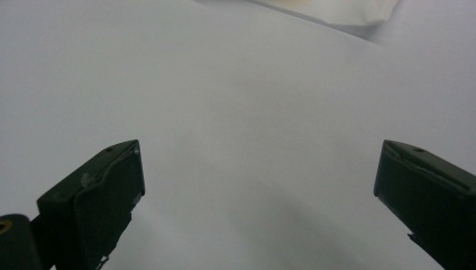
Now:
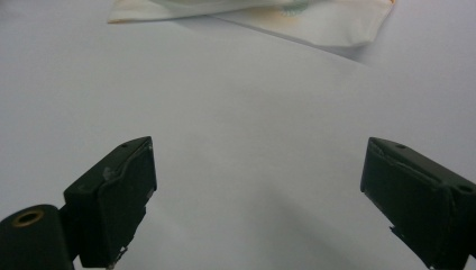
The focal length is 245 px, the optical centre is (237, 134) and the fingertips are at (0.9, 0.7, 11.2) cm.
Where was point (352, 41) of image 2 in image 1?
[366, 20]
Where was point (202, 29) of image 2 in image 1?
[214, 5]
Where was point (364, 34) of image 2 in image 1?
[379, 12]
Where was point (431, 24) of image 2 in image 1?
[448, 4]
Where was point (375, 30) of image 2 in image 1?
[390, 9]
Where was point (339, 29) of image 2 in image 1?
[354, 8]
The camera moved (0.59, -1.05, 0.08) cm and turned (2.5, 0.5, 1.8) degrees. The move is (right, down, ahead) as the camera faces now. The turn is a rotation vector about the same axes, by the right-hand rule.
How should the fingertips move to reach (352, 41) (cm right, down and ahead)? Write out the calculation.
Same point in image 1: (366, 20)
Lens distortion: small
Corrected for the turn = (366, 20) rotated by (-2.5, -0.5, -1.8) degrees = (357, 29)
Parallax in y = 29 − 41 = -12 px
Pixels from centre = 29 − 134 = -105 px
Depth = (focal length × move down − pixels from centre × move ahead) ÷ parallax = (245 × (-1.05) − (-105) × 0.08) ÷ (-12) = (-257.25 − (-8.4)) ÷ (-12) = -248.85 ÷ (-12) = 20.7 cm
Right of the camera = (x − centre x) × depth ÷ focal length = (352 − 237) × 20.7 ÷ 245 = 9.7 cm
Down from the camera = (y − centre y) × depth ÷ focal length = (41 − 134) × 20.7 ÷ 245 = -7.9 cm
Offset = (right, down, depth) − fingertips = (9.7, -7.9, 20.7) − (0.9, 0.7, 11.2) = (8.8, -8.6, 9.5) cm
Between the fingers? no
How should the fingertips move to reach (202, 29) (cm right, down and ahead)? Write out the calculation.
Same point in image 1: (214, 5)
Lens distortion: small
Corrected for the turn = (214, 5) rotated by (-2.5, -0.5, -1.8) degrees = (209, 19)
Parallax in y = 19 − 29 = -10 px
Pixels from centre = 19 − 134 = -115 px
Depth = (focal length × move down − pixels from centre × move ahead) ÷ parallax = (245 × (-1.05) − (-115) × 0.08) ÷ (-10) = (-257.25 − (-9.2)) ÷ (-10) = -248.05 ÷ (-10) = 24.8 cm
Right of the camera = (x − centre x) × depth ÷ focal length = (202 − 237) × 24.8 ÷ 245 = -3.5 cm
Down from the camera = (y − centre y) × depth ÷ focal length = (29 − 134) × 24.8 ÷ 245 = -10.6 cm
Offset = (right, down, depth) − fingertips = (-3.5, -10.6, 24.8) − (0.9, 0.7, 11.2) = (-4.4, -11.3, 13.6) cm
Between the fingers? no
